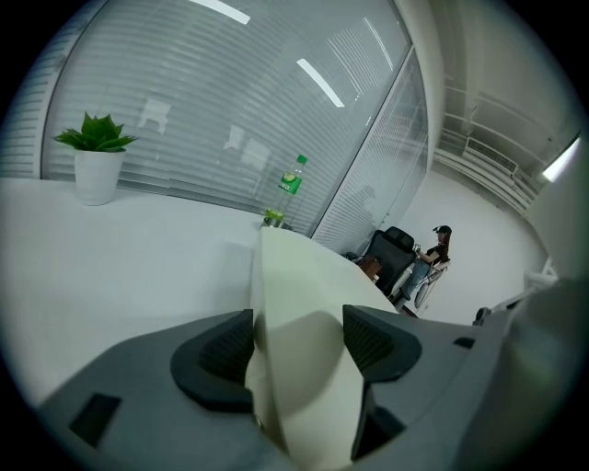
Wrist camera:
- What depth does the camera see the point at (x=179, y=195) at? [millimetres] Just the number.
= 313
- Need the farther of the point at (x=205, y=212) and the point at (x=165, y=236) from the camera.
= point at (x=205, y=212)
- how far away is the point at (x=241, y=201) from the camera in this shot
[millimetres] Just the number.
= 454
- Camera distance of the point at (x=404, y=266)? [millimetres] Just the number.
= 1176
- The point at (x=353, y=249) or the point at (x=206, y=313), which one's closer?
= point at (x=206, y=313)
